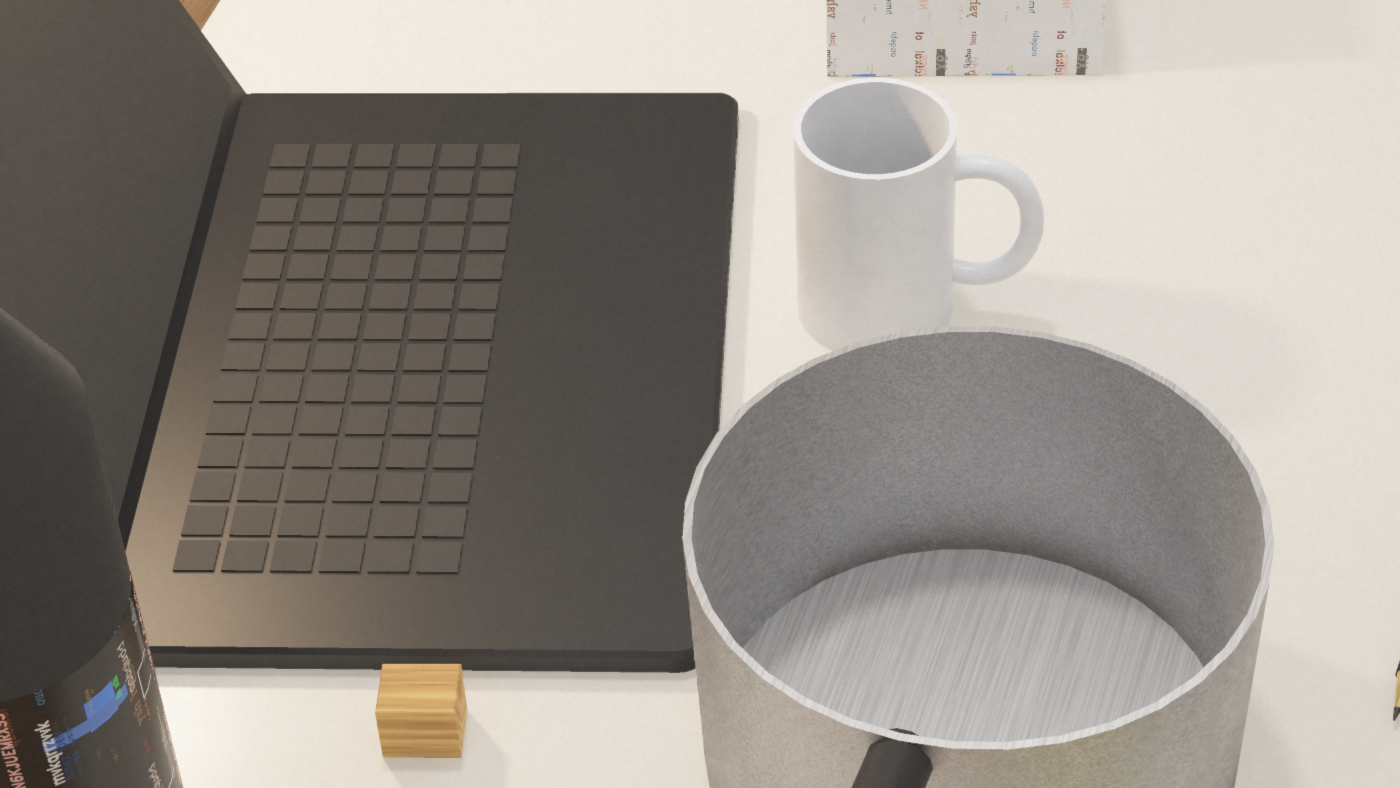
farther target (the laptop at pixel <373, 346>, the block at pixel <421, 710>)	The laptop.
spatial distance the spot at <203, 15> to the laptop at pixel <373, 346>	166 cm.
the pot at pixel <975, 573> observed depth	116 cm.
